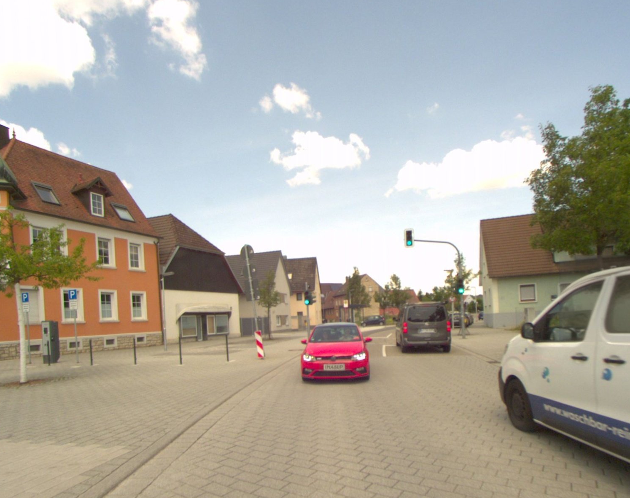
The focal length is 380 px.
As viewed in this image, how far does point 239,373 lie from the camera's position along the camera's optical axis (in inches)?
442

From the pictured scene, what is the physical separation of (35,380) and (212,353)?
7547mm

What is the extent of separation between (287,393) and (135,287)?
20.4 metres

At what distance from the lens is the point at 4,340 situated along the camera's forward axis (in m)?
18.0

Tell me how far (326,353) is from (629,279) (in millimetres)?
30682

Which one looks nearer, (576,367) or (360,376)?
(576,367)

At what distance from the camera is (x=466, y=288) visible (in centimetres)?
2501

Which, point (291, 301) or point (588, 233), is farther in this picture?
point (291, 301)

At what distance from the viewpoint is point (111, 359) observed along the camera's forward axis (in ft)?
56.5

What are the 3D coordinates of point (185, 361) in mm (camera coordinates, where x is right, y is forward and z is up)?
(-5285, 15093, -4584)

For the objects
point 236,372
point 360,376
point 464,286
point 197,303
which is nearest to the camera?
point 360,376

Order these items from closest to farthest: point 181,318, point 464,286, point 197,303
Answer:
point 464,286 → point 181,318 → point 197,303

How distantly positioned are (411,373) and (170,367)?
8588 mm

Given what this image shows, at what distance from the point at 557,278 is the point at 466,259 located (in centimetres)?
1114

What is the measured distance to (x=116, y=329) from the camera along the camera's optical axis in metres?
23.3

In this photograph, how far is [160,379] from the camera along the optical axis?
35.0ft

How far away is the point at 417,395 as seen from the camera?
760cm

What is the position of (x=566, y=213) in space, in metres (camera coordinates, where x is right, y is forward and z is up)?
(6.15, 9.74, 0.79)

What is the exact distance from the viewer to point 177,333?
2756 cm

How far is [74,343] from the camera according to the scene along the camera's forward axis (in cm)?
2095

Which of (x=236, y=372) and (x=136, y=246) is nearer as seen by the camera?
(x=236, y=372)

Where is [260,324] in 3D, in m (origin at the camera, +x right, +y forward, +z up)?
(-5.50, 37.90, -7.65)

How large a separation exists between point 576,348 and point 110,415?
286 inches
